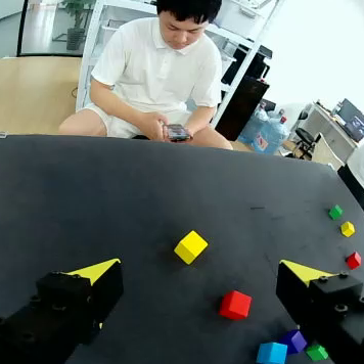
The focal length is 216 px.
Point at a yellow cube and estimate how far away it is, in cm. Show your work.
Position in the image: (189, 246)
Endpoints: (180, 257), (201, 236)
Size in pixels = sqrt((201 - 180)^2 + (257 - 236)^2) = 30 px
True size: about 4.2 cm
Depth = focal length * true size / size in pixels = 216 * 4.2 / 30 = 30.2 cm
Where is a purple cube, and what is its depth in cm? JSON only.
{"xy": [297, 341], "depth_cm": 23.0}
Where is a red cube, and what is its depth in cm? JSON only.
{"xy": [235, 306], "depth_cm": 24.5}
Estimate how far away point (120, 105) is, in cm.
75.8
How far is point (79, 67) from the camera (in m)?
2.191
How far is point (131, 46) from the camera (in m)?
0.680
